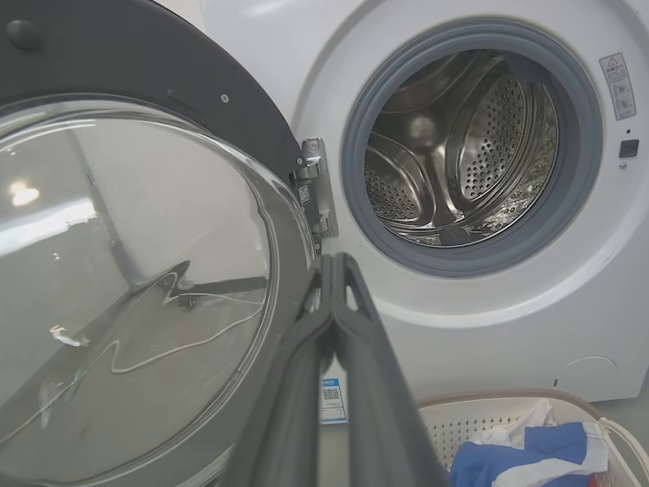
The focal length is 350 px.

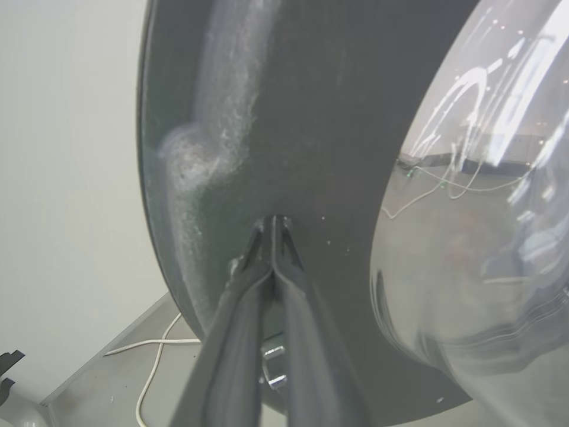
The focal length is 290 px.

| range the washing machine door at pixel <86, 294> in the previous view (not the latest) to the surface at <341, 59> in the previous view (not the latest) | 357 millimeters. |
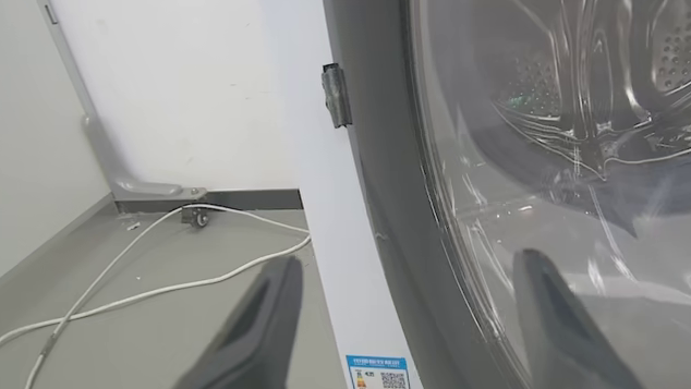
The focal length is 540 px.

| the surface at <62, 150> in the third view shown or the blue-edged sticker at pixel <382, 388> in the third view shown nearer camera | The blue-edged sticker at pixel <382, 388> in the third view shown. |
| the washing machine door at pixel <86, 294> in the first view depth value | 262 millimeters. |
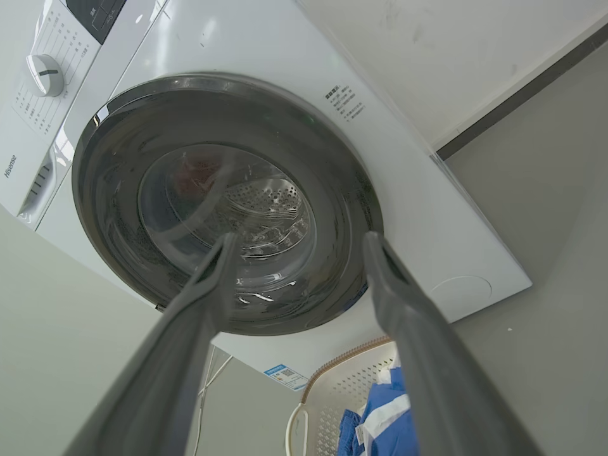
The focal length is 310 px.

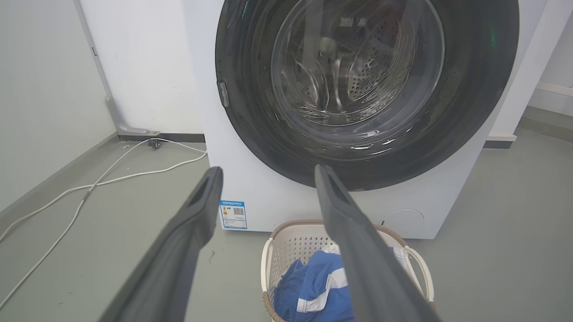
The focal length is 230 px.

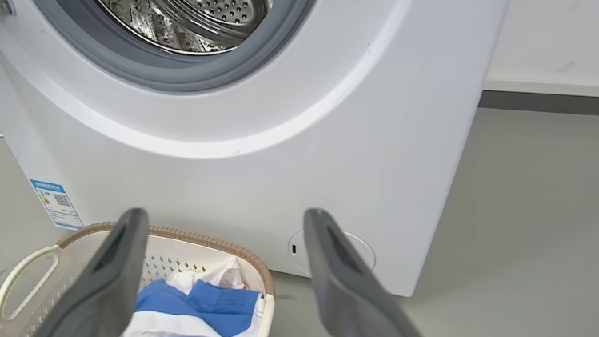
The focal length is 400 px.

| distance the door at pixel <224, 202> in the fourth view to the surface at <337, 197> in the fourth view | 217 millimeters. |
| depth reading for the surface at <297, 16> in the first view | 389 millimeters. |
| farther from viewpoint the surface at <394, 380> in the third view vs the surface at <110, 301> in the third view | The surface at <110, 301> in the third view. |
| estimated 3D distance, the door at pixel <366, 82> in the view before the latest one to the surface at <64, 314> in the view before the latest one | 858 millimeters. |
